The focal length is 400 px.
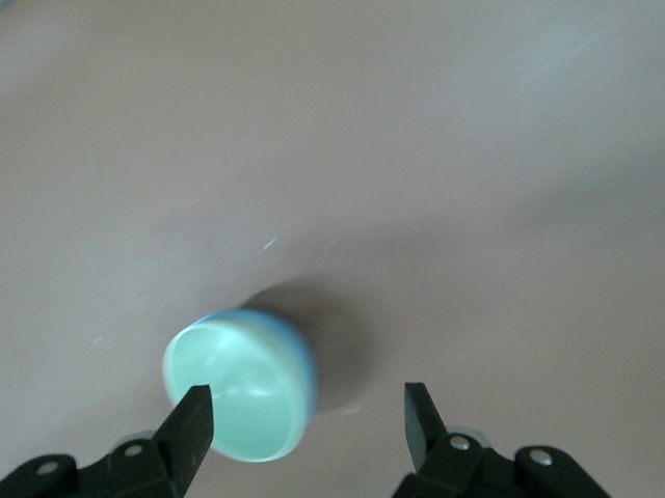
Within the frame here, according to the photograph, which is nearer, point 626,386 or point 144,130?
point 626,386

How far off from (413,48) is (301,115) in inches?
4.17

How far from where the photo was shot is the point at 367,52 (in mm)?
328

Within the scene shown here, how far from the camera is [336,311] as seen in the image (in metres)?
0.378

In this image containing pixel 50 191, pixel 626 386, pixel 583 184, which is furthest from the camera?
pixel 50 191

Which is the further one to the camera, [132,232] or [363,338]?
[132,232]

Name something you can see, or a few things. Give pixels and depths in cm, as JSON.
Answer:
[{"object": "blue bowl", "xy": [301, 357], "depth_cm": 33.0}]

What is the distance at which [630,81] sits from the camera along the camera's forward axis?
0.291 meters

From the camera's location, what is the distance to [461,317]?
0.353m

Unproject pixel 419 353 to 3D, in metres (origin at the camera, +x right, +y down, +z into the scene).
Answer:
(0.077, 0.094, 0.368)

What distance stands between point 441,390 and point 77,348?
0.393m

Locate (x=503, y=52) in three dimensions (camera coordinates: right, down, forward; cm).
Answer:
(12.9, -15.2, 30.5)

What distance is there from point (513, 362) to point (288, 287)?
0.213 metres

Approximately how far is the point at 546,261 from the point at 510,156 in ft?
0.300

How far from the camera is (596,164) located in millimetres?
306

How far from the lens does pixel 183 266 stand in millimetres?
399

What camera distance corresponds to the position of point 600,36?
290 mm

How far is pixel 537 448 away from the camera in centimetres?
10.2
